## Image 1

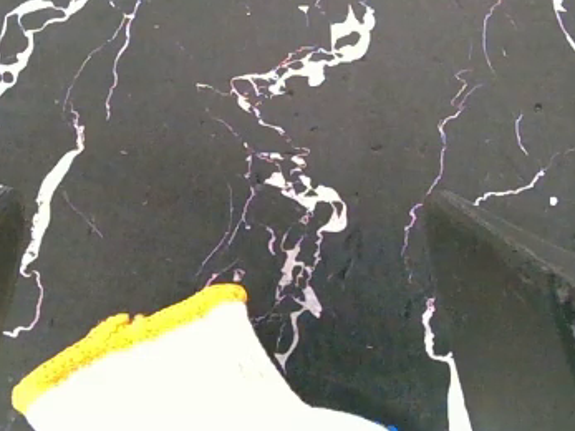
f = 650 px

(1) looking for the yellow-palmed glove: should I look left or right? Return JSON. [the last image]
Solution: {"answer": "left"}
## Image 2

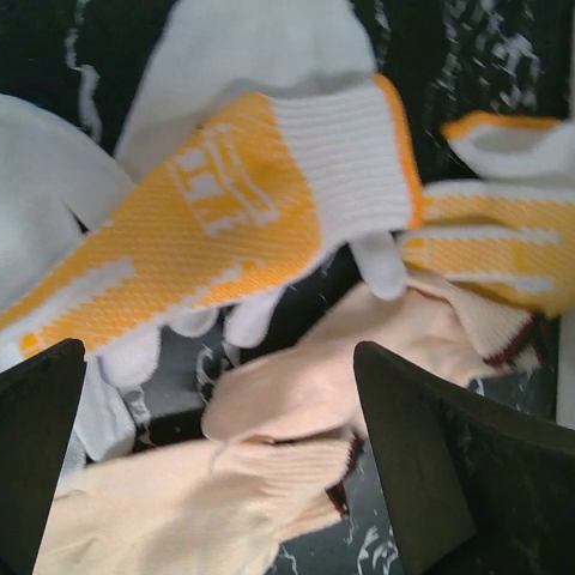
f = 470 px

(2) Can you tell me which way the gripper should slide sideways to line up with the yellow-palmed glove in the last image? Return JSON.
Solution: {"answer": "right"}
